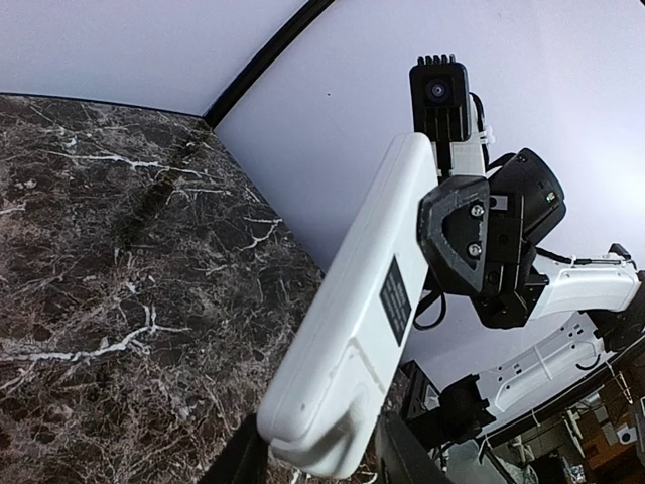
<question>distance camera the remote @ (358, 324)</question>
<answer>~0.090 meters</answer>
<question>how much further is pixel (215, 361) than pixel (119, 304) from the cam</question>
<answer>~0.047 meters</answer>
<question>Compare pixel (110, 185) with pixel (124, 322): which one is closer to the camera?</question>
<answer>pixel (124, 322)</answer>
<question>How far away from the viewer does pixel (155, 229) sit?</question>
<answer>~0.402 meters</answer>
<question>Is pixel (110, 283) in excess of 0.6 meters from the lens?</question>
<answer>no</answer>
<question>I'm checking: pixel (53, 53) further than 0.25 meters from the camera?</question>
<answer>yes</answer>
